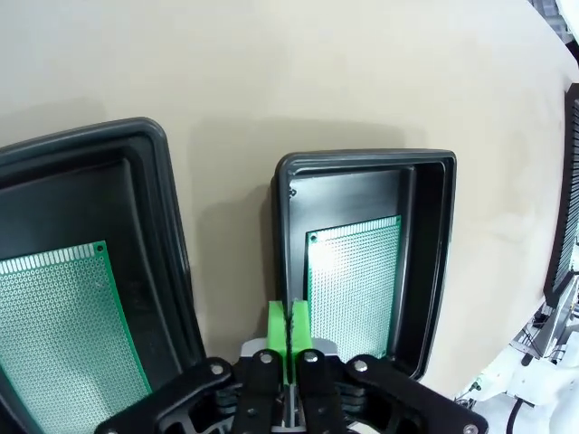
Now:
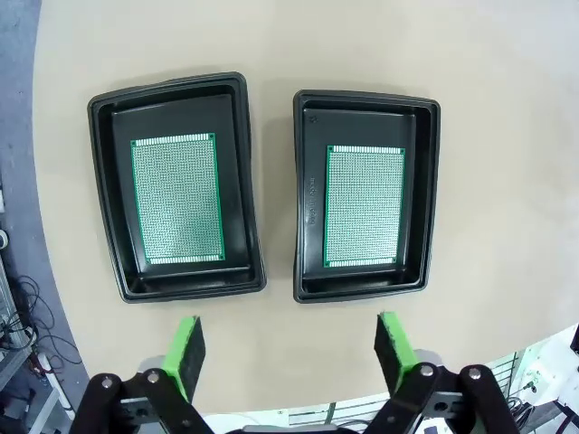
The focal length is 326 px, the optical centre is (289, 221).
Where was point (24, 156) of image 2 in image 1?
out of view
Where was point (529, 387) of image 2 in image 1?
[474, 387]
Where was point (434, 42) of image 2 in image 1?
[427, 59]
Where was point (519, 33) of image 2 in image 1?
[496, 46]
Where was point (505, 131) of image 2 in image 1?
[484, 167]
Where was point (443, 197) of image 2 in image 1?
hidden
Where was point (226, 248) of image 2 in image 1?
hidden
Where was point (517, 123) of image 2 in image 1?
[494, 155]
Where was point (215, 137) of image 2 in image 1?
[107, 249]
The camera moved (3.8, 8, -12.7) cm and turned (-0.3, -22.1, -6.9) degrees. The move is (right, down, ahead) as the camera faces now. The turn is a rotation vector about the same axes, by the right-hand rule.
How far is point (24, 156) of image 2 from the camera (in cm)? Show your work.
In image 1: out of view, so can't triangulate
Depth by eye: about 102.8 cm
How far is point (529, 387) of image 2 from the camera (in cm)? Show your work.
In image 1: (474, 387)
Lens distortion: too large to triangulate
Depth by eye: about 59.6 cm
